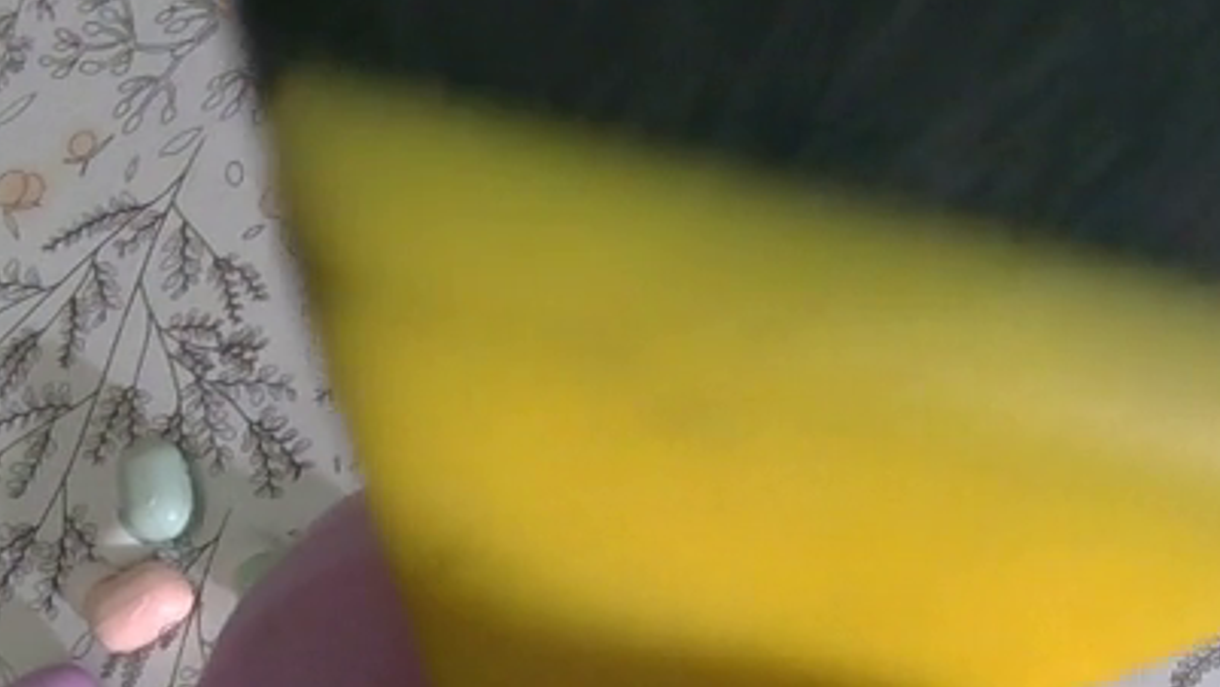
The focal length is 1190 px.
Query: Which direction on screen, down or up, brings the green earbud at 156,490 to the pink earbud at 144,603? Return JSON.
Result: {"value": "down"}
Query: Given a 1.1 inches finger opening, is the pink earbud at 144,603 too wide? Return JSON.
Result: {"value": false}
